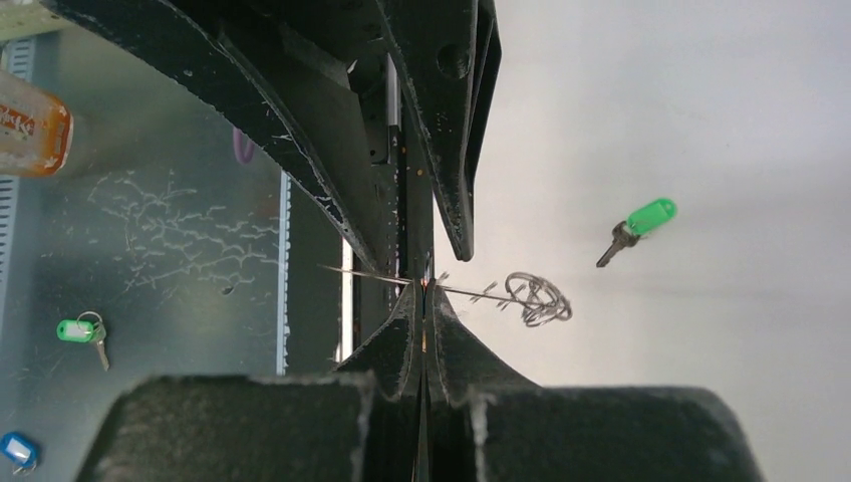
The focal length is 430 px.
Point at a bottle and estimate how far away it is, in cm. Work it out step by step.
Pixel: (36, 119)
Endpoints: (36, 87), (36, 176)
Size in the image = 176 - 87 = 89 px
Actual size ~ 9.6 cm
Distance from the camera = focal length * actual size / size in the image = 430 * 9.6 / 89 = 46.4 cm
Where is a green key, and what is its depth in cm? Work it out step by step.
Pixel: (657, 213)
Endpoints: (628, 228), (675, 204)
Size in the image = sqrt((675 - 628)**2 + (228 - 204)**2) = 53 px
Actual size ~ 5.1 cm
Distance from the camera = focal length * actual size / size in the image = 430 * 5.1 / 53 = 41.4 cm
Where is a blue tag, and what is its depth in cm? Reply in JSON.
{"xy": [27, 454], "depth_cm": 45.6}
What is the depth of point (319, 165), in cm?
12.2
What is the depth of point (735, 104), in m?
0.422
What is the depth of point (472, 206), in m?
0.148
